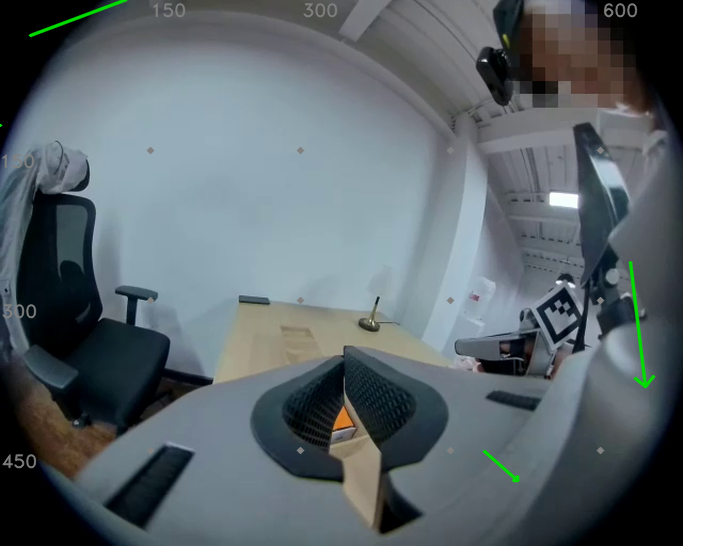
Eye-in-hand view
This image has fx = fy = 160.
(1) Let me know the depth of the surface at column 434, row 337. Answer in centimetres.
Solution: 131.9 cm
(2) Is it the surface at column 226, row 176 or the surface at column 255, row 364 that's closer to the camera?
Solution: the surface at column 255, row 364
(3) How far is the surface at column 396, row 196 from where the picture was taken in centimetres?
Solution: 107.7 cm
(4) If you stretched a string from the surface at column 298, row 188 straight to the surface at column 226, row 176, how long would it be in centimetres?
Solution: 37.6 cm
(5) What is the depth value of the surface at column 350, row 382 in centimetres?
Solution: 9.5 cm
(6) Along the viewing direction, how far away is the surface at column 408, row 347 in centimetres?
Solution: 76.6 cm
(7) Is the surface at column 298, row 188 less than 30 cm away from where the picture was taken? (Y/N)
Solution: N
